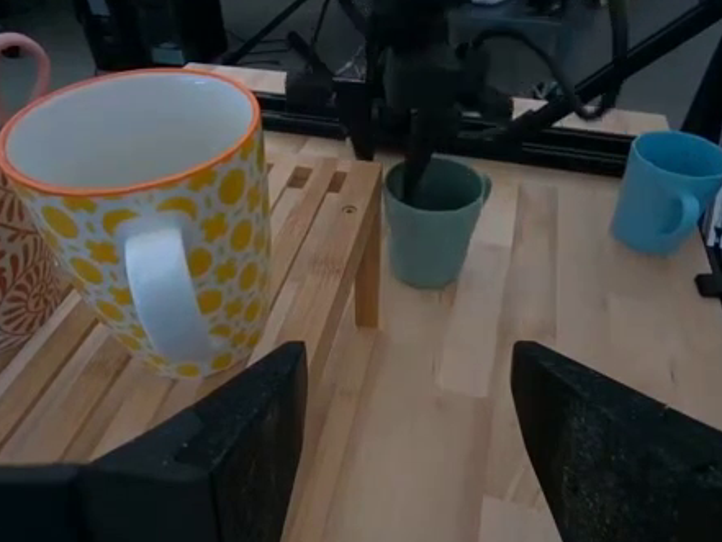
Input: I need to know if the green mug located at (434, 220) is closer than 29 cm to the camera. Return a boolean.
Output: False
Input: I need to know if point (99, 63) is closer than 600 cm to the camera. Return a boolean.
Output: True
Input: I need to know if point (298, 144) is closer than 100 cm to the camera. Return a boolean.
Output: True
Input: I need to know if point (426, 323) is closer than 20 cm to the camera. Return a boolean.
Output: False
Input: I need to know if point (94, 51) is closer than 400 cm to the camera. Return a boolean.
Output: True
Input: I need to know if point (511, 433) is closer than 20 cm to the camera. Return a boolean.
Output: False
